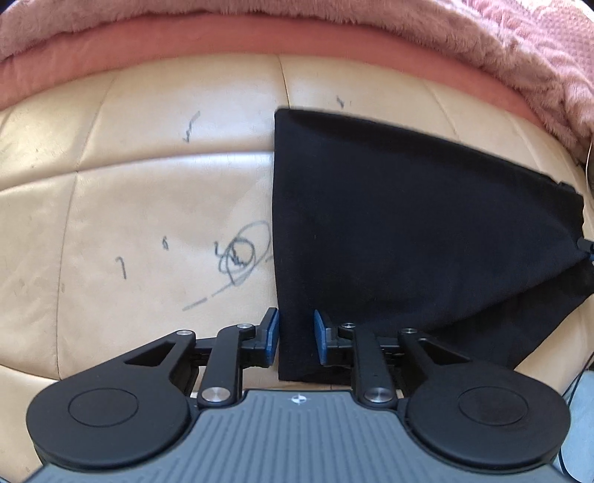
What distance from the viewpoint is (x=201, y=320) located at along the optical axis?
13.6cm

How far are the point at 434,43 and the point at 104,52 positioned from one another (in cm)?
40.8

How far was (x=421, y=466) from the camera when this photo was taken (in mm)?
39

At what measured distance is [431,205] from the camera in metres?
0.18

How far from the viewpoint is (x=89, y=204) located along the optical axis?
0.463 feet

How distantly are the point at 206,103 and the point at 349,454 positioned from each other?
0.22 metres

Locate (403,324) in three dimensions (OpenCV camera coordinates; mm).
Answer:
(64, 45, 159)

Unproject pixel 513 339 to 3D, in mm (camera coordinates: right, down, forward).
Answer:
(177, 74, 173)

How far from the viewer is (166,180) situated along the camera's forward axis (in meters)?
0.16

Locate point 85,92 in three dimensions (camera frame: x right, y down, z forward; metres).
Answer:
(-0.194, -0.142, 0.168)

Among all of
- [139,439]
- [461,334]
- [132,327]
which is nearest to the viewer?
[139,439]

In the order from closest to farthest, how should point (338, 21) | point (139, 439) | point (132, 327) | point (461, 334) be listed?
1. point (139, 439)
2. point (132, 327)
3. point (461, 334)
4. point (338, 21)

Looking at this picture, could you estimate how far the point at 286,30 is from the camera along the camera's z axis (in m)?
0.23

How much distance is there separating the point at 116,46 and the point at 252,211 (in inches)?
9.87

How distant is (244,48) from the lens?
0.21 meters

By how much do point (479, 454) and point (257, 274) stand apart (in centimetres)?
13.1

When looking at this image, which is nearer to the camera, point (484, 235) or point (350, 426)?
point (350, 426)

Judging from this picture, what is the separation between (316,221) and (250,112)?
9.8cm

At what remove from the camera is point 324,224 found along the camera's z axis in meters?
0.16

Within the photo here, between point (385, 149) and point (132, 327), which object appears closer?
point (132, 327)

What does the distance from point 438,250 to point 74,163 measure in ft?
0.87

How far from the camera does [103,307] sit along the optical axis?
0.412 feet

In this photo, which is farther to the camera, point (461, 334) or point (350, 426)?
point (461, 334)
